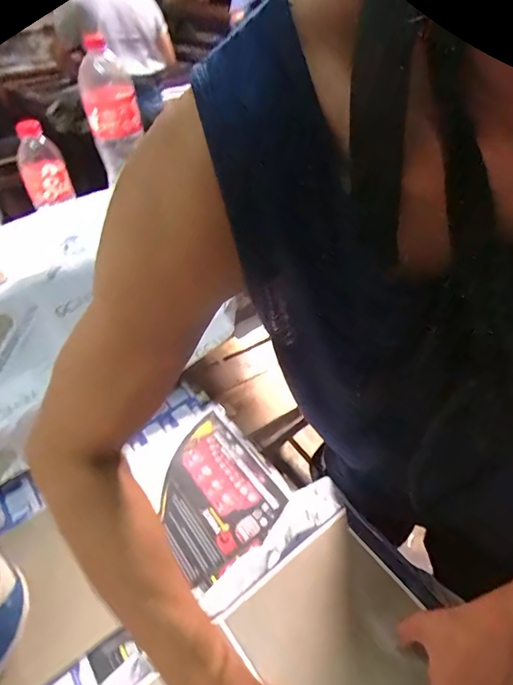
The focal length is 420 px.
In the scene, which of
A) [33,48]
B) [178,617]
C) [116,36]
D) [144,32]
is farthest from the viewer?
[33,48]

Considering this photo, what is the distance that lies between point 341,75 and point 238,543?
559 millimetres

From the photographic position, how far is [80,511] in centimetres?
31.5

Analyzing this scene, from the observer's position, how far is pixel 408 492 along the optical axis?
0.733m

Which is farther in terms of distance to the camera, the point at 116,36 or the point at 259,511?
the point at 116,36

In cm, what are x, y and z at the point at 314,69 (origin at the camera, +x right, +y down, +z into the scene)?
(2.6, -12.2, 18.6)

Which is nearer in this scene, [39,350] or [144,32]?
[39,350]

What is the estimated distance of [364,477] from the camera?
2.350ft

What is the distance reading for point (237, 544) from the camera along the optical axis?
57.5 centimetres

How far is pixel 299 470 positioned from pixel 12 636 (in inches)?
46.61

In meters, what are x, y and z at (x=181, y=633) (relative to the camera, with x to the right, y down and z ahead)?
(-0.056, 0.214, 0.308)

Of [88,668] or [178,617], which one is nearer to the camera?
[178,617]

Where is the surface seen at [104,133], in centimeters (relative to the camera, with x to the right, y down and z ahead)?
(-24.5, -33.9, 67.5)

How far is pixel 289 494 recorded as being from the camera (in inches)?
23.86

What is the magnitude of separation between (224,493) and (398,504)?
1.043 feet

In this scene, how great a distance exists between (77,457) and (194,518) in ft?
1.135

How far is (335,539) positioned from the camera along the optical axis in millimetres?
534

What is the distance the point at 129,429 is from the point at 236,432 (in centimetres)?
40.6

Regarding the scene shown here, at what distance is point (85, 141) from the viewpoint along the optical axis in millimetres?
1563

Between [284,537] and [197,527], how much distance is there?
133mm

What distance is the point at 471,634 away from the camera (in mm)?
368

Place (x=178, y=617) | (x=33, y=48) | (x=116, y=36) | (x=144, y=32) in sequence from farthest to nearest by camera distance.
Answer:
(x=33, y=48) > (x=144, y=32) > (x=116, y=36) > (x=178, y=617)

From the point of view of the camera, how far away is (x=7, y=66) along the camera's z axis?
1.831 metres
